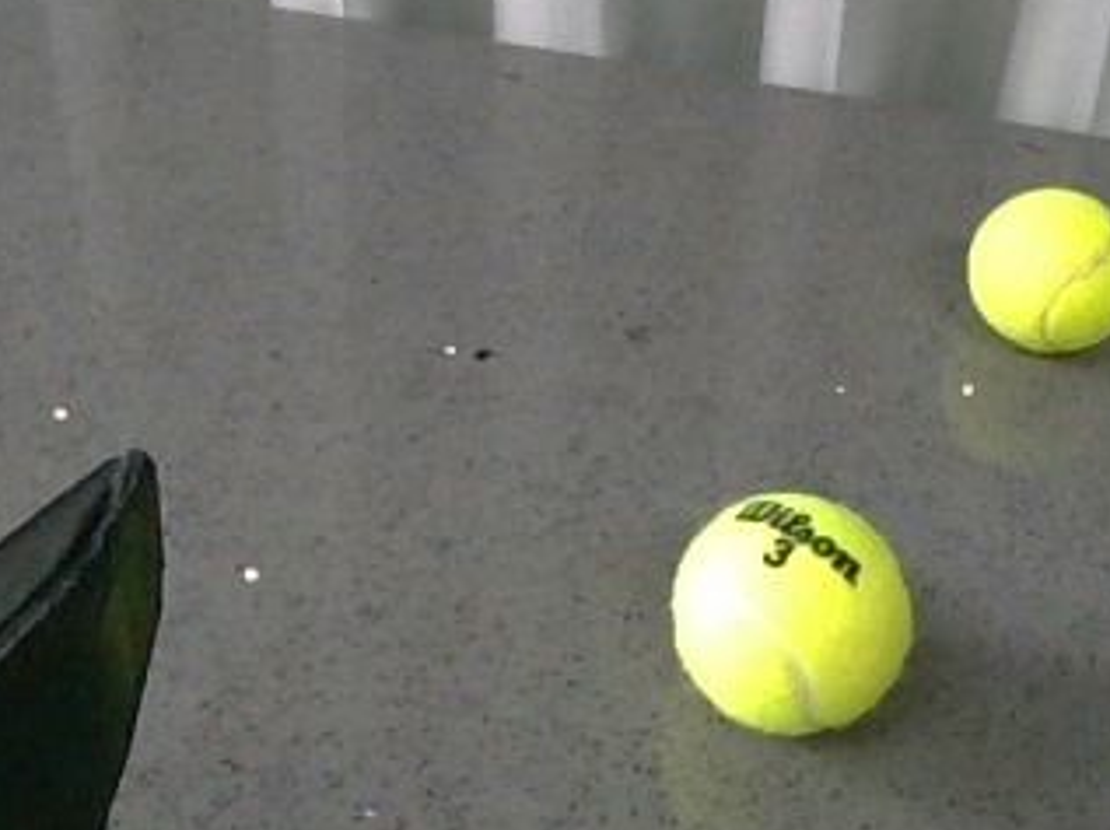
Depth to the yellow-green felt tennis ball at pixel (789, 611), please. Reply in plain English.
Around 376mm.
The yellow-green felt tennis ball at pixel (789, 611): how wide? Reply in plain English.
It's about 67mm across.
